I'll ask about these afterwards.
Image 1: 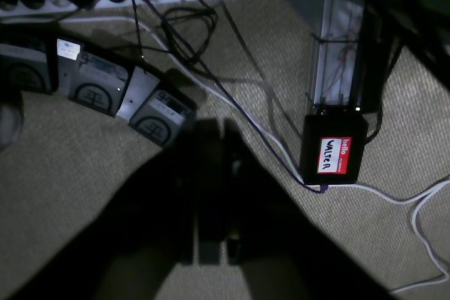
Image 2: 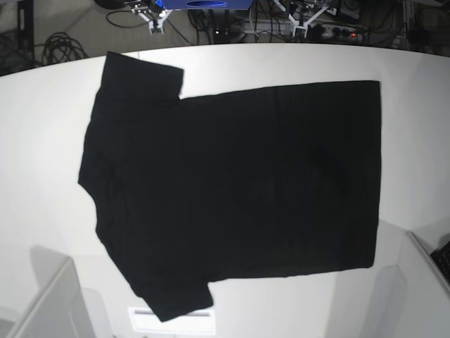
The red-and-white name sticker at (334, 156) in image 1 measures 0.05 meters across.
